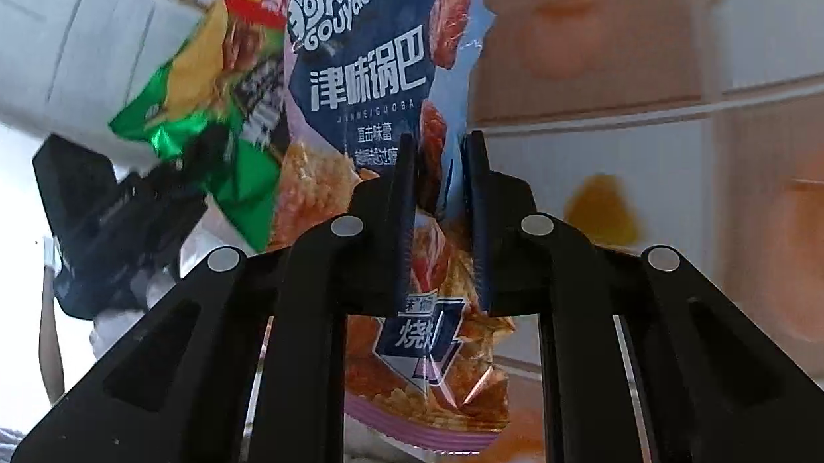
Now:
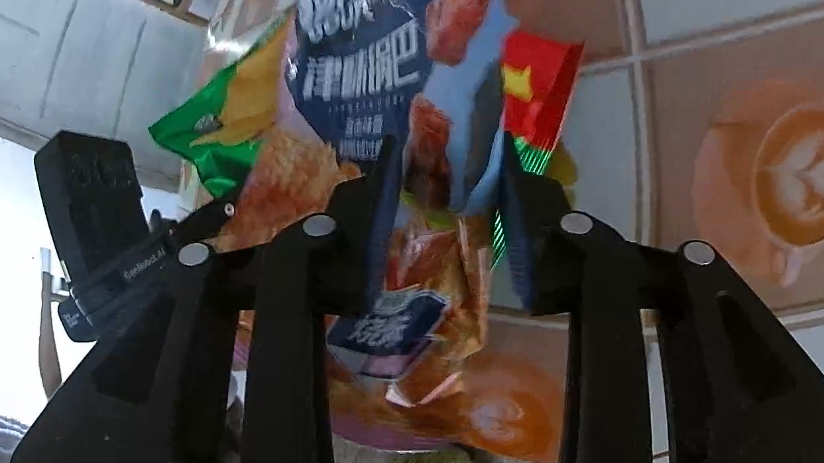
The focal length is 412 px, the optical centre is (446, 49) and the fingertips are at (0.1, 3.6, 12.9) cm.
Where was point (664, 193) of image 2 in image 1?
[734, 258]
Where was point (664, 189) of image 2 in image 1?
[734, 255]
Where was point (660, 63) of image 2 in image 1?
[737, 114]
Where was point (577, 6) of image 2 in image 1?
[648, 39]
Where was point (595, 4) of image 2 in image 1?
[668, 38]
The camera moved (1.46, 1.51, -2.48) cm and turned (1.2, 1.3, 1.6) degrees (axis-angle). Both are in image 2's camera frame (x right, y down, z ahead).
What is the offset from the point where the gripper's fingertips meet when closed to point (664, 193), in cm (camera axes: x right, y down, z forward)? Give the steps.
Same point in image 1: (734, 258)
Lens distortion: too large to triangulate
Depth by eye ≈ 11.3 cm
Right of the camera ≈ 7.0 cm
Down from the camera ≈ 4.6 cm
From the fingertips = (right, down, depth) − fingertips = (7.0, 4.6, 11.3) − (0.1, 3.6, 12.9) = (6.9, 1.0, -1.6) cm
Between the fingers? no
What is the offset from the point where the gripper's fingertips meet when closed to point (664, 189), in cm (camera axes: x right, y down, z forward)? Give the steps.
Same point in image 1: (734, 255)
Lens distortion: too large to triangulate
Depth by eye ≈ 11.3 cm
Right of the camera ≈ 7.0 cm
Down from the camera ≈ 4.5 cm
From the fingertips = (right, down, depth) − fingertips = (7.0, 4.5, 11.3) − (0.1, 3.6, 12.9) = (6.9, 0.9, -1.6) cm
Between the fingers? no
